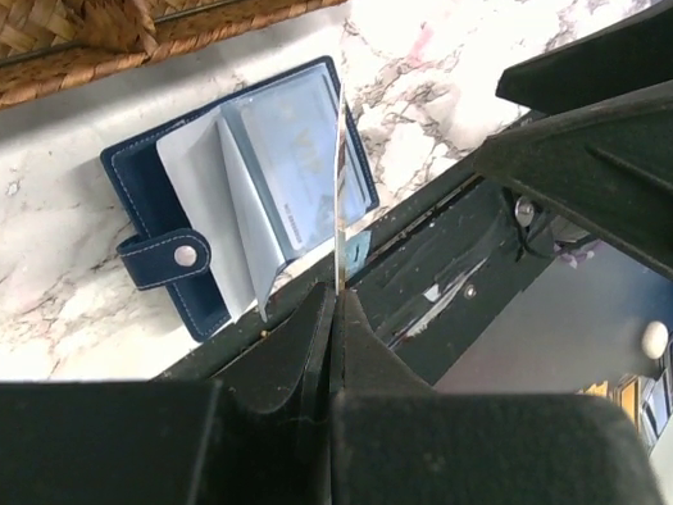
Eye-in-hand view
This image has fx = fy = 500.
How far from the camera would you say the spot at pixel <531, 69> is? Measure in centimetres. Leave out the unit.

22.4

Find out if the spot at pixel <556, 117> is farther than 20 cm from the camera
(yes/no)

No

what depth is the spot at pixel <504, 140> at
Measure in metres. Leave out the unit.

0.160

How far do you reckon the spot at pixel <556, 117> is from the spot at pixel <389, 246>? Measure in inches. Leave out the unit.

9.0

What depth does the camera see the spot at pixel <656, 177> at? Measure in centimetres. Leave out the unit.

14.2

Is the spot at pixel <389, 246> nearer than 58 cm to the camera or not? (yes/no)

Yes

